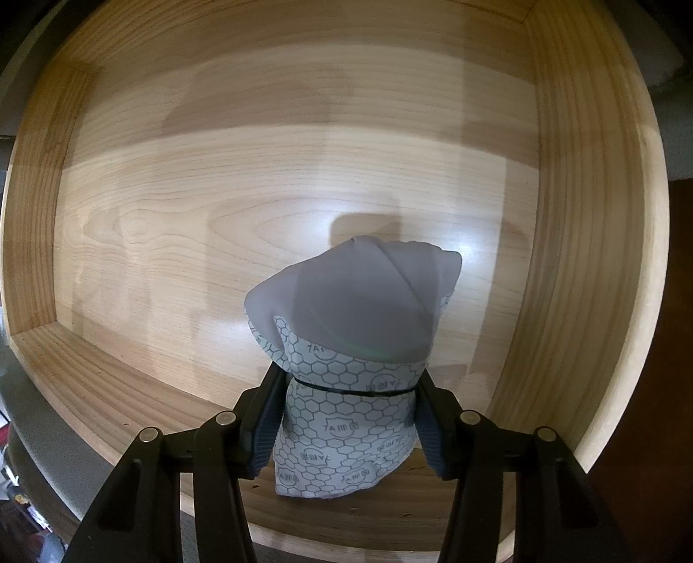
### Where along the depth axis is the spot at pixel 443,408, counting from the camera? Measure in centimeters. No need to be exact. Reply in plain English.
Depth: 9 centimetres.

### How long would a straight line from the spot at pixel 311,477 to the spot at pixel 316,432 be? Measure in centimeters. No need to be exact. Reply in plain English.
Estimated: 2 centimetres.

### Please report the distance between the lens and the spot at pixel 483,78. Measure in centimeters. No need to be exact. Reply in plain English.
About 12 centimetres.

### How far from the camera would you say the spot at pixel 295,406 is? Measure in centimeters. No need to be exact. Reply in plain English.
About 10 centimetres.

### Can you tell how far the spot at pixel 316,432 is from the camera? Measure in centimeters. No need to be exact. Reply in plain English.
9 centimetres or so.

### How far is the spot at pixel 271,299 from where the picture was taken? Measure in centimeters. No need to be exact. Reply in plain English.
It's 10 centimetres away.

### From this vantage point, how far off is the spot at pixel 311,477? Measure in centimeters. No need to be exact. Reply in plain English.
That's 9 centimetres.

